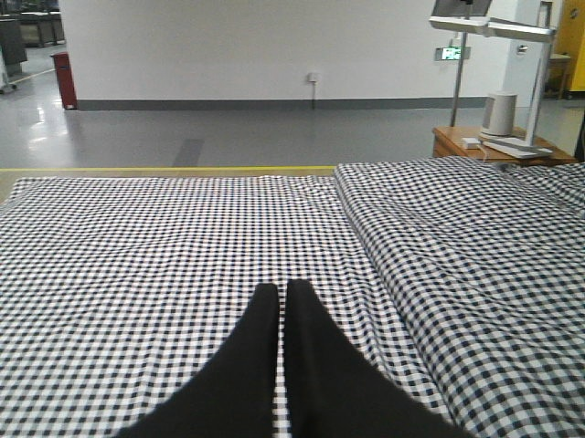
Checking: how far is the spot at pixel <392, 214> from my camera right now?
=> The spot at pixel <392, 214> lies at roughly 108.4 centimetres from the camera.
Checking: how far is the spot at pixel <107, 294> from my camera right now?
=> The distance from the camera to the spot at pixel <107, 294> is 88.6 centimetres.
The spot at pixel <122, 79> — depth?
=> Measured from the camera, the spot at pixel <122, 79> is 405.6 centimetres away.
Which is at a greater distance from the camera, the spot at pixel <524, 140> or the spot at pixel <206, 140>?
=> Given the spot at pixel <524, 140> and the spot at pixel <206, 140>, the farther one from the lens is the spot at pixel <206, 140>.
Work out how far the spot at pixel <118, 241> is from the camera's viewpoint.
=> From the viewpoint of this photo, the spot at pixel <118, 241> is 108.2 centimetres away.
How far is it from the spot at pixel <118, 241> over to the spot at pixel <524, 140>?
=> Straight-line distance, the spot at pixel <118, 241> to the spot at pixel <524, 140>: 158.0 centimetres.
